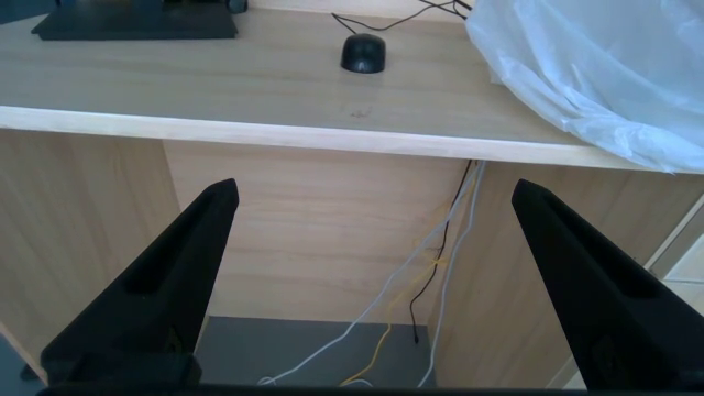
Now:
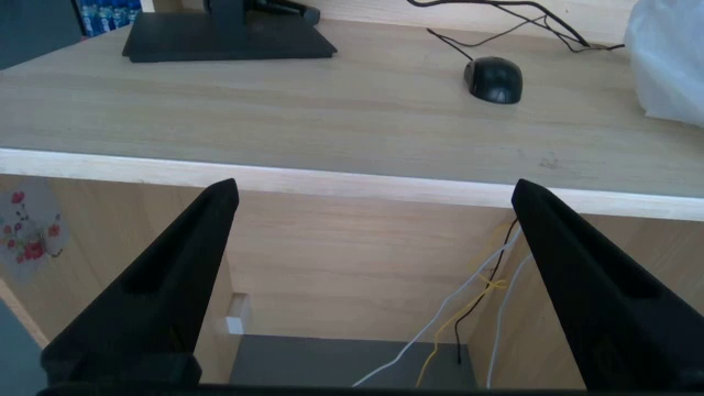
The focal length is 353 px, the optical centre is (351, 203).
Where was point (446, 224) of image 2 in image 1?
[391, 205]
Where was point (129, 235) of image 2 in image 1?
[59, 197]
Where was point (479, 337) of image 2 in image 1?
[434, 317]
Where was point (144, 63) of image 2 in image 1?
[56, 41]
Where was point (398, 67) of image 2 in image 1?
[285, 44]
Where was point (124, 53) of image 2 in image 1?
[34, 31]
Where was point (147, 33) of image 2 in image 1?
[67, 15]
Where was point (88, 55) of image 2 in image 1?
[6, 32]
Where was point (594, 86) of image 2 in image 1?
[471, 61]
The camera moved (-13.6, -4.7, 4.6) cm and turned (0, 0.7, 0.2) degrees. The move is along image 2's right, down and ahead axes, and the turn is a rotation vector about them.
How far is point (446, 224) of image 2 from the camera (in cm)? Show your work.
In image 1: (391, 205)
Lens distortion: small
Corrected for the turn = (391, 205) rotated by (0, -0.7, -0.2) degrees = (387, 205)
Shift in x = 387 - 446 = -59 px
Pixels from centre = 387 - 351 = 36 px
Depth = (focal length * move right - pixels from centre * move ahead) / shift = (353 * (-13.6) - 36 * 4.6) / (-59) = (-4800.8 - 165.6) / (-59) = -4966.4 / (-59) = 84.2 cm
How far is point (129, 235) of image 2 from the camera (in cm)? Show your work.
In image 1: (59, 197)
Lens distortion: too large to triangulate
Depth by eye: about 41.6 cm
